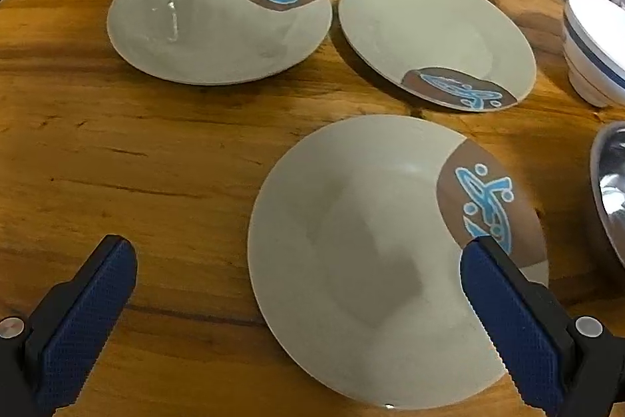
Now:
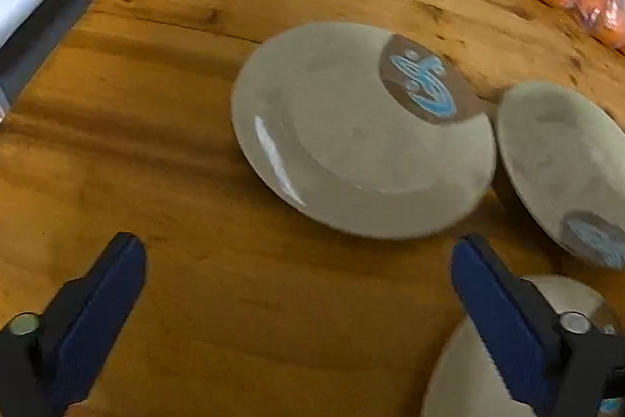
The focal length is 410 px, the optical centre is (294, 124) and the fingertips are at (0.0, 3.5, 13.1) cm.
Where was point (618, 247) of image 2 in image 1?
[484, 94]
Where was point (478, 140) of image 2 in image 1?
[318, 16]
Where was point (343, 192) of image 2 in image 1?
[199, 62]
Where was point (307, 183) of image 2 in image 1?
[169, 61]
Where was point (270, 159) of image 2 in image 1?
[139, 51]
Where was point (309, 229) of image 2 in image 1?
[171, 90]
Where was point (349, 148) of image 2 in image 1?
[206, 35]
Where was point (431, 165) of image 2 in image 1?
[273, 38]
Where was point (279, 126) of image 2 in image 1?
[149, 28]
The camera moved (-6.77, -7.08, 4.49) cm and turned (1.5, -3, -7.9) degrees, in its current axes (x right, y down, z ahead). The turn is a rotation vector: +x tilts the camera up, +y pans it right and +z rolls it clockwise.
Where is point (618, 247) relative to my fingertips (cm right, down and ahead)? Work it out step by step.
In image 1: (484, 94)
Lens distortion: too large to triangulate
Depth ≈ 18.6 cm
Right of the camera ≈ 20.1 cm
Down from the camera ≈ 7.6 cm
From the fingertips = (right, down, depth) − fingertips = (20.1, 7.6, 18.6) − (0.0, 3.5, 13.1) = (20.1, 4.1, 5.5) cm
Between the fingers? no
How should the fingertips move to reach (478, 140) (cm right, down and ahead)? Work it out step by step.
In image 1: (318, 16)
Lens distortion: too large to triangulate
Depth ≈ 22.2 cm
Right of the camera ≈ 10.8 cm
Down from the camera ≈ 0.9 cm
From the fingertips = (right, down, depth) − fingertips = (10.8, 0.9, 22.2) − (0.0, 3.5, 13.1) = (10.8, -2.6, 9.1) cm
Between the fingers? no
